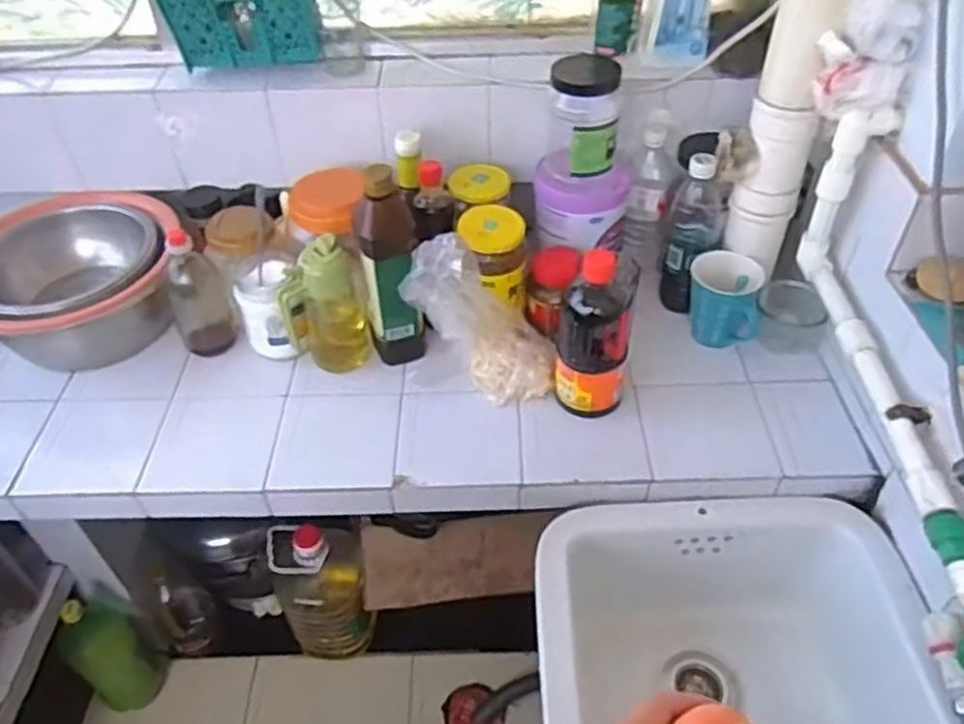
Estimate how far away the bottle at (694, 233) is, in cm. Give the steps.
Edge pixels: (702, 152), (682, 313)
Real size: about 21.8 cm
Size in the image = sqrt((702 - 682)^2 + (313 - 152)^2) = 162 px
Focal length: about 740 px
Depth = focal length * real size / size in the image = 740 * 21.8 / 162 = 99.6 cm
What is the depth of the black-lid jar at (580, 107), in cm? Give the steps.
Edge pixels: (586, 52), (582, 176)
Real size: about 15.7 cm
Size in the image = sqrt((586 - 582)^2 + (176 - 52)^2) = 124 px
Depth = focal length * real size / size in the image = 740 * 15.7 / 124 = 93.7 cm
